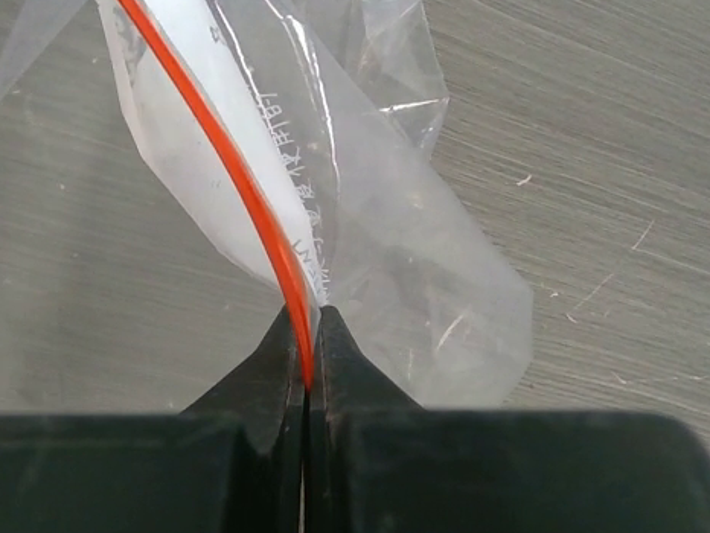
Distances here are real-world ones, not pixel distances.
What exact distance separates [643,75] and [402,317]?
0.250m

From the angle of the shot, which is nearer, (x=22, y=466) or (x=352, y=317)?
(x=22, y=466)

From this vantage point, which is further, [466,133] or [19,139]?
[466,133]

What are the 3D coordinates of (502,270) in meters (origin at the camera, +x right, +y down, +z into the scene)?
(0.087, 0.002, 0.363)

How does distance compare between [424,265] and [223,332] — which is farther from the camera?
[424,265]

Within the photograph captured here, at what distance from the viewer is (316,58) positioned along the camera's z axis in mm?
336

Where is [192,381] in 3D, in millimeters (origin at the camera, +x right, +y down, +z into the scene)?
(-82, 58, 299)

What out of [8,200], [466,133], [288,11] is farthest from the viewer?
[466,133]

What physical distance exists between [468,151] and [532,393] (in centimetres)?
14.9

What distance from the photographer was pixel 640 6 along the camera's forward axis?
16.86 inches

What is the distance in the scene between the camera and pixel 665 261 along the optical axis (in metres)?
0.403

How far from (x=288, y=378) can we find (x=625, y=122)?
385 mm

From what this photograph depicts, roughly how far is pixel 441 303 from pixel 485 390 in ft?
0.183

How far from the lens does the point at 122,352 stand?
29.0 cm

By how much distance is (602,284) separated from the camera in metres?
0.385

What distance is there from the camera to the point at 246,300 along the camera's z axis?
31.3 cm

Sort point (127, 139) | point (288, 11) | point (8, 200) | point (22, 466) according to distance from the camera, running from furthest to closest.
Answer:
1. point (288, 11)
2. point (127, 139)
3. point (8, 200)
4. point (22, 466)

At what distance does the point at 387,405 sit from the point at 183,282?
23.8cm

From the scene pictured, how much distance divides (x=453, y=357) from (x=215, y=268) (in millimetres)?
143

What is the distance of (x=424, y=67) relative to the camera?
36.5 centimetres

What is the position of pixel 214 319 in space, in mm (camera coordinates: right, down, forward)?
(-73, 27, 306)

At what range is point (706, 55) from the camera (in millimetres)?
441

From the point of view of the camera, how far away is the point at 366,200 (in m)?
0.338
